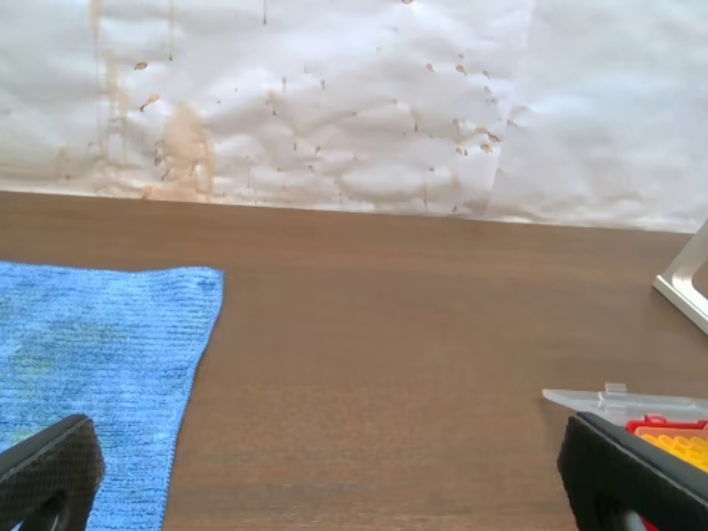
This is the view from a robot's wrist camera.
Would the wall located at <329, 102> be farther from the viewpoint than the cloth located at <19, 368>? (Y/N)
Y

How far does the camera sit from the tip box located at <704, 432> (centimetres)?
28 centimeters

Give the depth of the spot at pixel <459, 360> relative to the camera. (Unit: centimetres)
39 centimeters

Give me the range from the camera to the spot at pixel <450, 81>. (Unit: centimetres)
57 centimeters

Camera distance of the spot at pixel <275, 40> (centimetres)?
53 centimeters

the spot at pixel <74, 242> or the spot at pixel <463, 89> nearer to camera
The spot at pixel <74, 242>

